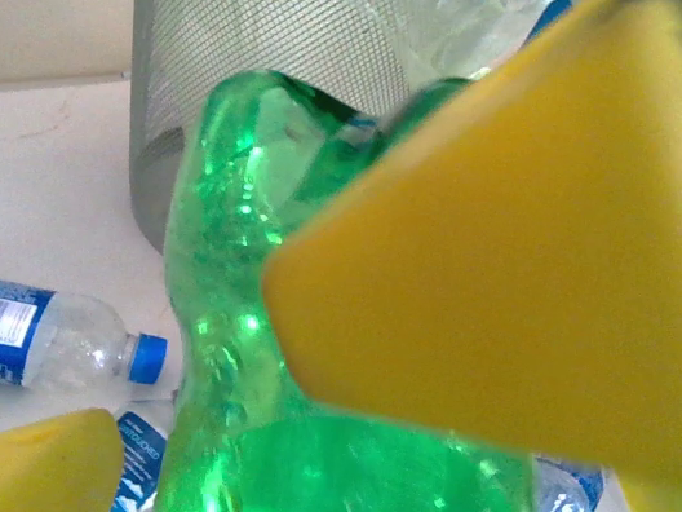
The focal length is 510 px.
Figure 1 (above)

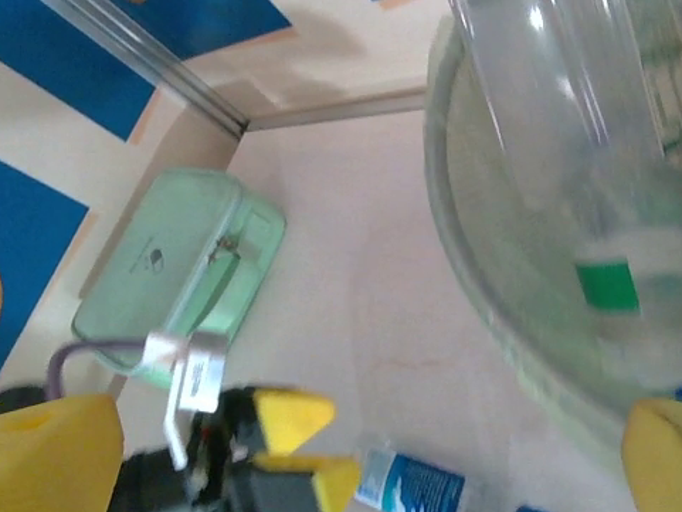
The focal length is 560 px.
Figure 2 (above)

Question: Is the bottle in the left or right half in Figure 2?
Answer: right

